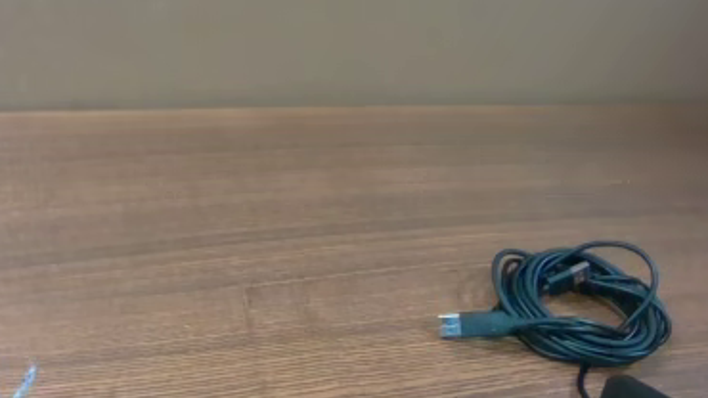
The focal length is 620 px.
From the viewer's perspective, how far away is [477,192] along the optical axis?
0.526m

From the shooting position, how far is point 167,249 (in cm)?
40.7

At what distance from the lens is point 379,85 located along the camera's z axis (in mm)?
667

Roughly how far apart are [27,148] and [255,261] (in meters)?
0.241

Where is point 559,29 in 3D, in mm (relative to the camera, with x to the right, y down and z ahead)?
(225, -187, 697)

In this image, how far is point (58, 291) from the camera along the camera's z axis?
35.9 centimetres

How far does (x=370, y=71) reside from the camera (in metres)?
0.655

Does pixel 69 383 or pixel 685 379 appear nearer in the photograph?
pixel 69 383

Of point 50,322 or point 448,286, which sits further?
point 448,286

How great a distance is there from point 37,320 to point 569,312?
12.62 inches

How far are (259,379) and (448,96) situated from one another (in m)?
0.456

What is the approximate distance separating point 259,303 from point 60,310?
11.5 centimetres

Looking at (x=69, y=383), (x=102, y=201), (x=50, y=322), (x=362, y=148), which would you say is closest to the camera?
(x=69, y=383)

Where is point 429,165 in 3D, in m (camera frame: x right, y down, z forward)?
(0.065, -0.030, 0.557)

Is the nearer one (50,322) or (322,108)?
(50,322)

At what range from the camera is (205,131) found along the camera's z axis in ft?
1.839

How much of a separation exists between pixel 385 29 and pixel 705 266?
355 mm

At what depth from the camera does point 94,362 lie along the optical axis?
0.318 metres

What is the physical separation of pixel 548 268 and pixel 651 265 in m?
0.080

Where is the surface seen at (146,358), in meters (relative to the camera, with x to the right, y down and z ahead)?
(-0.111, 0.085, 0.324)

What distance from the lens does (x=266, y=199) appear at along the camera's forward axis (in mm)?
474

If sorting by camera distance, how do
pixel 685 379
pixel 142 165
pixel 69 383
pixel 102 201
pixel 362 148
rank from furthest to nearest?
pixel 362 148
pixel 142 165
pixel 102 201
pixel 685 379
pixel 69 383

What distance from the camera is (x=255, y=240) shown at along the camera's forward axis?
428mm
